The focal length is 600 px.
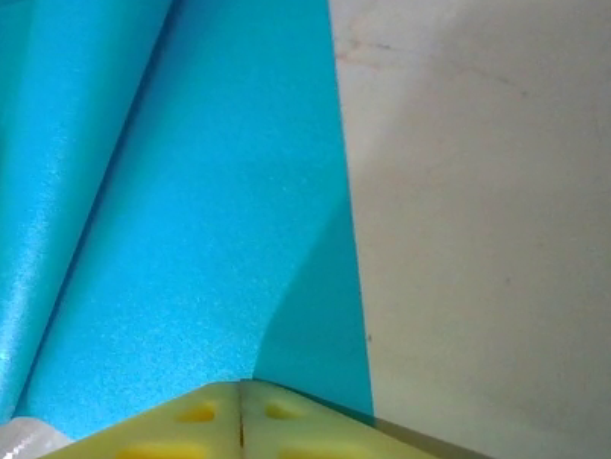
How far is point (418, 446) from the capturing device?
0.259 ft

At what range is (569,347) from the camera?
63mm

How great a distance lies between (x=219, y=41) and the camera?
2.64 inches

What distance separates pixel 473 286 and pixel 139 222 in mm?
49

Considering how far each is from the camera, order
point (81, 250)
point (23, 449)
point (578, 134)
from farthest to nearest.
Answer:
point (23, 449), point (81, 250), point (578, 134)

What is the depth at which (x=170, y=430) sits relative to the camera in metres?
0.074

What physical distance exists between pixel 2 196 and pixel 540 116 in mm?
77

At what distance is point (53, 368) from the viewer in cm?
12.2

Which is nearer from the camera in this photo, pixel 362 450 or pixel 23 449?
pixel 362 450

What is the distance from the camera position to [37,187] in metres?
0.083

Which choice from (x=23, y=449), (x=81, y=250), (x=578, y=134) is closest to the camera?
(x=578, y=134)

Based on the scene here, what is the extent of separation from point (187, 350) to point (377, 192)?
46 mm

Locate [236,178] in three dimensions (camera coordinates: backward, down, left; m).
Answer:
(-0.075, -0.006, 0.009)

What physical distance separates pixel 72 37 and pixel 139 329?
51 mm

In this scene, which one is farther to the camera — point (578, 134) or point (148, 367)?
point (148, 367)

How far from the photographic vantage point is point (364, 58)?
0.060 meters

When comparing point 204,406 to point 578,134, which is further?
point 204,406

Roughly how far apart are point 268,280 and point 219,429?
20 millimetres

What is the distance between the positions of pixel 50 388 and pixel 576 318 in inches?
4.24

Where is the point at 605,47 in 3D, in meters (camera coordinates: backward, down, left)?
(-0.050, -0.015, -0.024)

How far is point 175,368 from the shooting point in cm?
10.0

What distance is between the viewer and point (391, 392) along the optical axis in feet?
0.255

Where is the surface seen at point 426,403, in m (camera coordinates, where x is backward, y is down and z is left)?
(-0.075, 0.021, -0.014)
